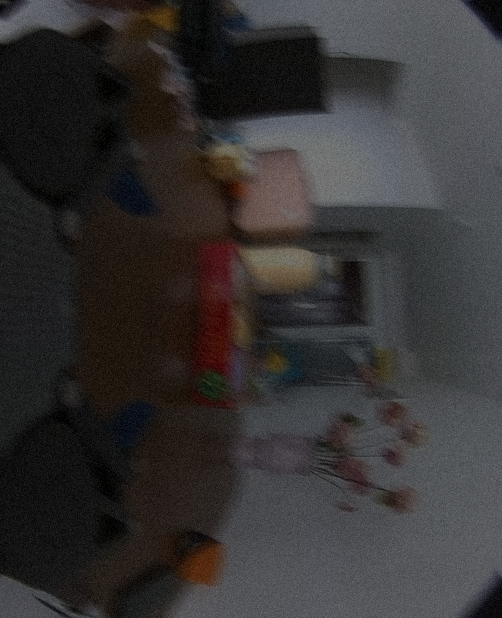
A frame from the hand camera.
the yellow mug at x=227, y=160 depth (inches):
25
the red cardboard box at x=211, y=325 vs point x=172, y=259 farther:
red cardboard box at x=211, y=325
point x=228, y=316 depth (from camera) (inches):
21
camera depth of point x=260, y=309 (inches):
205
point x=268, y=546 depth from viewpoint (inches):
22
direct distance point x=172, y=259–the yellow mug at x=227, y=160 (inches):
14
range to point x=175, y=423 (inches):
17
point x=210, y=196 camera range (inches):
26
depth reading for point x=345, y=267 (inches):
192
